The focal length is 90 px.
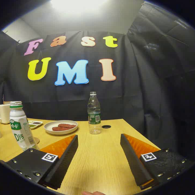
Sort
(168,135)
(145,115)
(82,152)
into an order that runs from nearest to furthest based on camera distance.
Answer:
1. (82,152)
2. (168,135)
3. (145,115)

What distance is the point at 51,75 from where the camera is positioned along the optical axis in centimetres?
84.3

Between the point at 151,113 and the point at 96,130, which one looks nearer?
the point at 96,130

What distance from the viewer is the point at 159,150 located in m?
0.062

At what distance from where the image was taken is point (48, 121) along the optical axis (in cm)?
63.0

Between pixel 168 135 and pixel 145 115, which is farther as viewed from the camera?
pixel 145 115

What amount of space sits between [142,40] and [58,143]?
1.153m

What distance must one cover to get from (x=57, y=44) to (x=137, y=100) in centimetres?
124.9

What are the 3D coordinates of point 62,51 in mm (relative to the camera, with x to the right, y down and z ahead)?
(-417, -635, 875)

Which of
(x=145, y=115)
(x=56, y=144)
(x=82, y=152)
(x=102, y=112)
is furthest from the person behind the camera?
(x=102, y=112)

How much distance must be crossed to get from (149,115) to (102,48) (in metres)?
0.963

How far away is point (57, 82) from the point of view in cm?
83.8

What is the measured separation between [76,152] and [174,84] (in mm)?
758

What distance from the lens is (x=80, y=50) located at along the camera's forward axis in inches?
34.93

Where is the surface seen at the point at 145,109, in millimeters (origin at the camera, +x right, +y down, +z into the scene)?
(427, 120, 707)

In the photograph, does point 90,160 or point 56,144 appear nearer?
point 56,144

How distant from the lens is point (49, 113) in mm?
803

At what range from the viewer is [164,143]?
475 mm

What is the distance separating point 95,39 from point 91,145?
125.8cm

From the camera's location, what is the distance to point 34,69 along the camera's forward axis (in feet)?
2.780

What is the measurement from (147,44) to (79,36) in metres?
0.859

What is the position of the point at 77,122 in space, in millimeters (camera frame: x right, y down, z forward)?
(-140, 203, 592)

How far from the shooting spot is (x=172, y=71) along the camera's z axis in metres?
0.477
